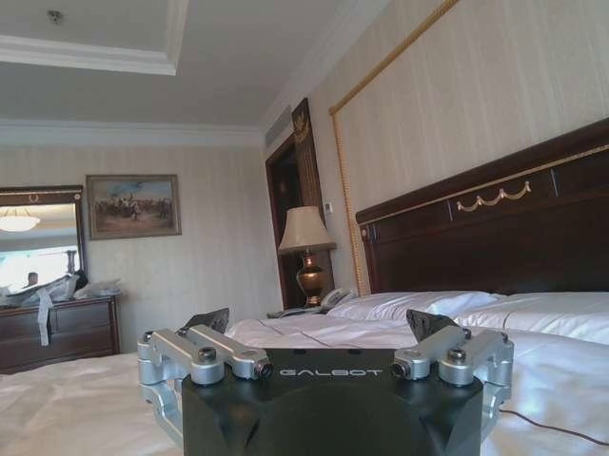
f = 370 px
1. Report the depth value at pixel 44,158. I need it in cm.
Pixel 44,158 sits about 332.7 cm away.
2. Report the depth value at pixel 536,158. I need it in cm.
Pixel 536,158 sits about 132.1 cm away.
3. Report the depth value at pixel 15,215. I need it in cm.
Pixel 15,215 sits about 314.3 cm away.
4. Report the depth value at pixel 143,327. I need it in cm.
Pixel 143,327 sits about 344.3 cm away.
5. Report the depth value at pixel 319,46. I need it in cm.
Pixel 319,46 sits about 273.5 cm away.
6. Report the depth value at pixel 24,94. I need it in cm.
Pixel 24,94 sits about 287.3 cm away.
